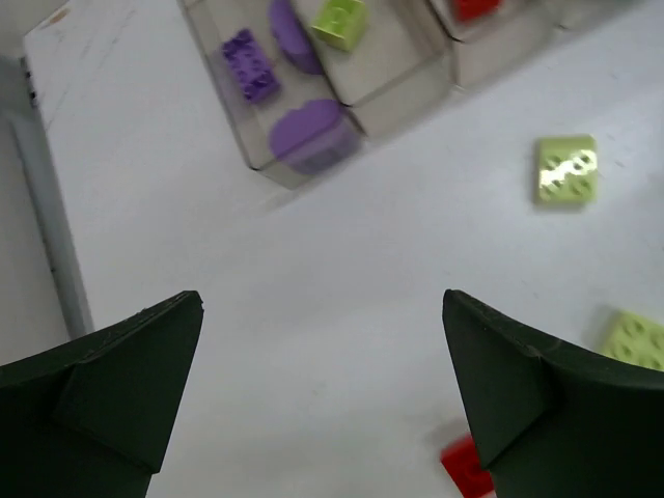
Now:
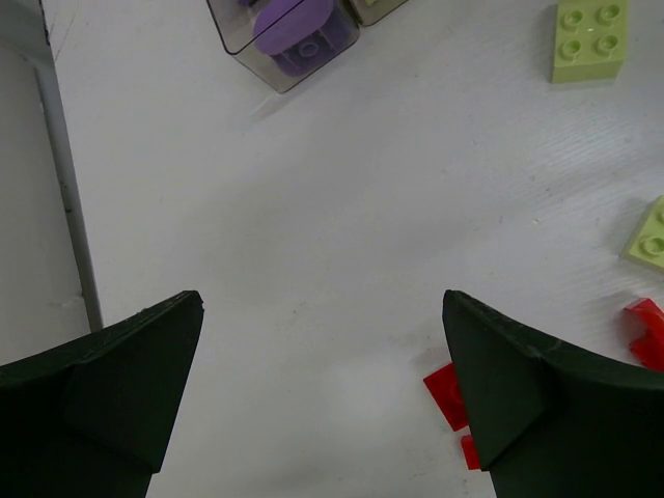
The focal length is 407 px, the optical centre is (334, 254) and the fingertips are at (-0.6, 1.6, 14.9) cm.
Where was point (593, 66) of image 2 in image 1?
[570, 201]
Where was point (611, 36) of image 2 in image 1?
[584, 180]
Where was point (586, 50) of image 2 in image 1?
[565, 188]
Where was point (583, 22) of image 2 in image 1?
[561, 165]
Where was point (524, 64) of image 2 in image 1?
[511, 190]
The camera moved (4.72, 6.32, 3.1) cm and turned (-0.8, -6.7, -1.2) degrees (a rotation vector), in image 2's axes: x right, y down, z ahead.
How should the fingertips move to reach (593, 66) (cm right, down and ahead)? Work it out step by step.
Same point in image 1: (570, 201)
Lens distortion: small
With the camera's turn undone = (570, 201) rotated by (0.8, 6.7, 1.2) degrees = (640, 197)
Disparity in y = 197 - 66 = 131 px
Pixels from centre = 197 - 254 = -57 px
Depth = (focal length · move down - pixels from centre · move ahead) / disparity = (407 · 6.32 - (-57) · 3.1) / 131 = (2572.24 - (-176.7)) / 131 = 2748.94 / 131 = 21.0 cm
Right of the camera ≈ 13.5 cm
Down from the camera ≈ -9.9 cm
Offset = (right, down, depth) - fingertips = (13.5, -9.9, 21.0) - (-0.6, 1.6, 14.9) = (14.1, -11.5, 6.1) cm
Between the fingers? no
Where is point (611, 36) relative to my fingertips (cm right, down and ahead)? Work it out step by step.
Same point in image 1: (584, 180)
Lens distortion: small
With the camera's turn undone = (584, 180) rotated by (0.8, 6.7, 1.2) degrees = (658, 174)
Disparity in y = 174 - 36 = 138 px
Pixels from centre = 174 - 254 = -80 px
Depth = (focal length · move down - pixels from centre · move ahead) / disparity = (407 · 6.32 - (-80) · 3.1) / 138 = (2572.24 - (-248)) / 138 = 2820.24 / 138 = 20.4 cm
Right of the camera ≈ 14.0 cm
Down from the camera ≈ -11.1 cm
Offset = (right, down, depth) - fingertips = (14.0, -11.1, 20.4) - (-0.6, 1.6, 14.9) = (14.6, -12.7, 5.5) cm
Between the fingers? no
